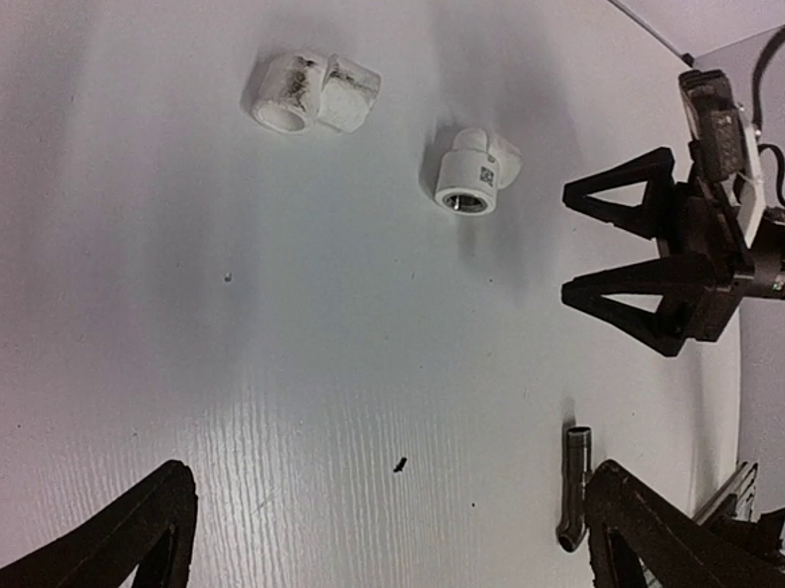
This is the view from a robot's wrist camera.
the white pipe fitting at (482, 163) L/R ... Right
the white pipe fitting at (482, 163) distance along gripper axis ... 20.3 centimetres
